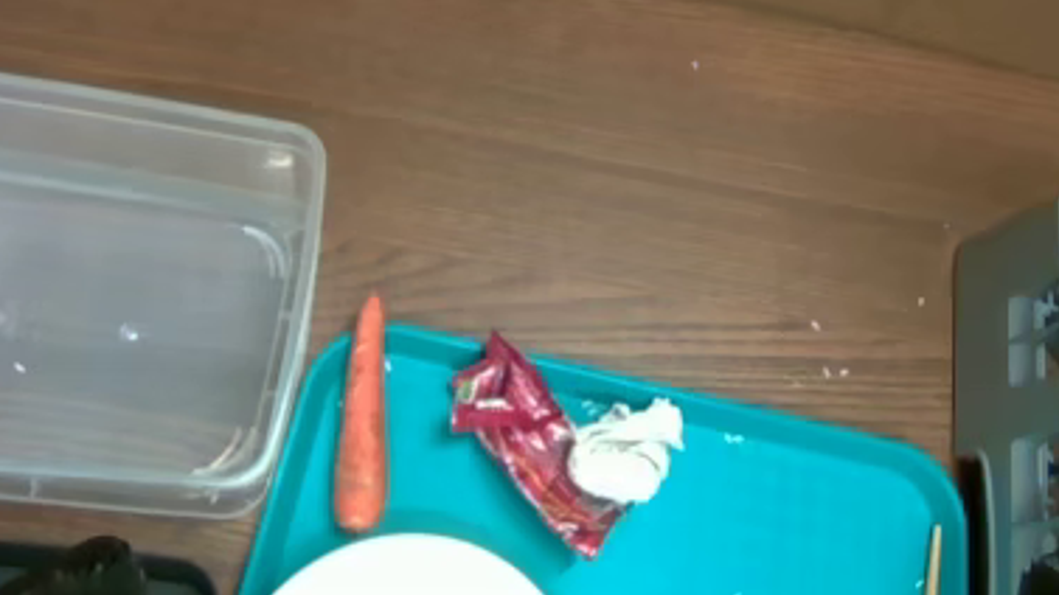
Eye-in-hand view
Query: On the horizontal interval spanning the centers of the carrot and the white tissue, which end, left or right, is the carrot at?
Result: Left.
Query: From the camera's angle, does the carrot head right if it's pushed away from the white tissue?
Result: No.
